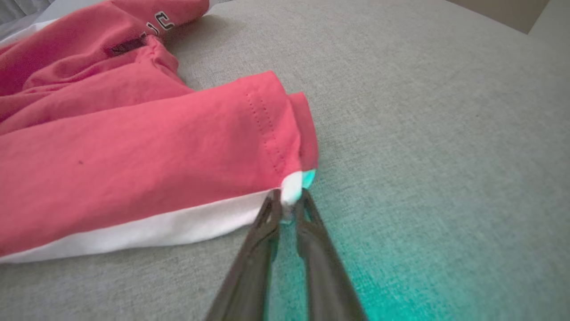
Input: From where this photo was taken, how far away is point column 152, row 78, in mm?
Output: 122 mm
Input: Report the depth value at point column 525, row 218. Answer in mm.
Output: 91 mm
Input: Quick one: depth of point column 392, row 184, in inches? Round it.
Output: 4 in
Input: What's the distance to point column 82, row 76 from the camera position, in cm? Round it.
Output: 13 cm
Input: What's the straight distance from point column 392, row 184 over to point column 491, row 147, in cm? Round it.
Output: 6 cm
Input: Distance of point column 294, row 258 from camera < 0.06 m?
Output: no
